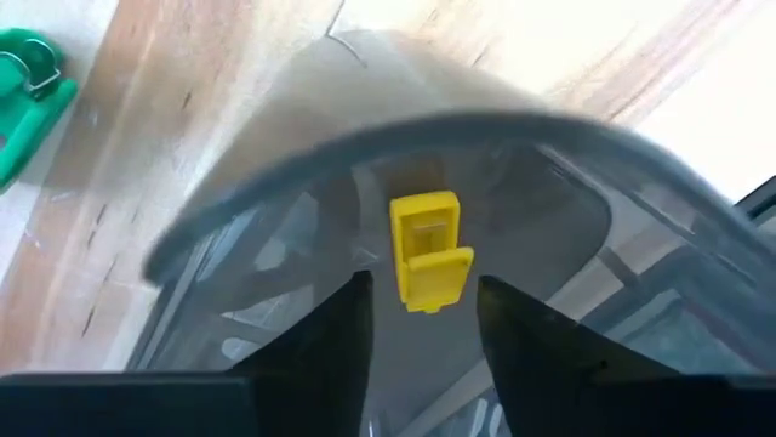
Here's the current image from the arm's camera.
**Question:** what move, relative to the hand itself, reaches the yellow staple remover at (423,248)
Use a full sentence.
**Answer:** The arm brings its fingertips to the yellow staple remover at (423,248) by translating the gripper 0.001 m left, 0.010 m up and 0.007 m forward.

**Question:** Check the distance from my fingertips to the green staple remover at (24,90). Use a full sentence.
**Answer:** The distance from the fingertips to the green staple remover at (24,90) is 0.105 m.

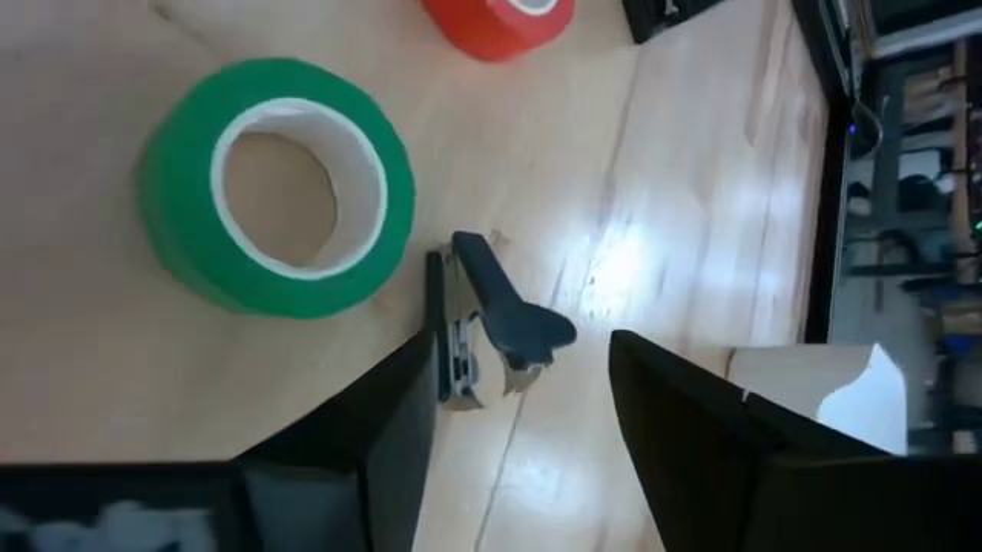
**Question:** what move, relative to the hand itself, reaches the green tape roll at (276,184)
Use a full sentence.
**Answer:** The arm brings its fingertips to the green tape roll at (276,184) by translating the gripper 0.068 m left, 0.031 m up and 0.040 m forward.

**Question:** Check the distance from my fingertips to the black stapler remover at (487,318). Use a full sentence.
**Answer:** The distance from the fingertips to the black stapler remover at (487,318) is 0.034 m.

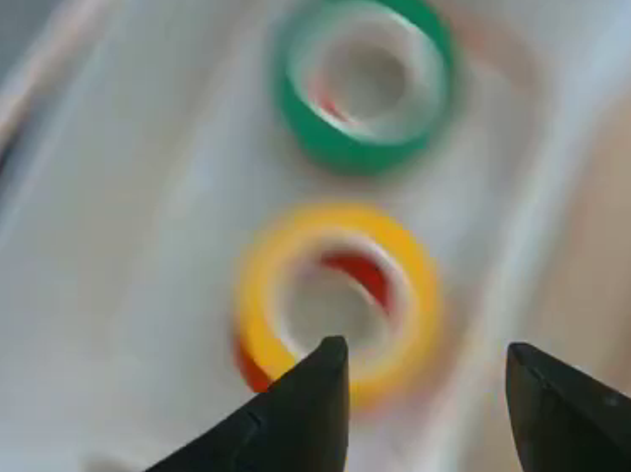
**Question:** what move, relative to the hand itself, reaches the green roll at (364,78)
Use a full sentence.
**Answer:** The arm brings its fingertips to the green roll at (364,78) by translating the gripper 0.018 m left, 0.052 m up and 0.159 m forward.

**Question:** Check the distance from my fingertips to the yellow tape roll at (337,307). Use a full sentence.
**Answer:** The distance from the fingertips to the yellow tape roll at (337,307) is 0.126 m.

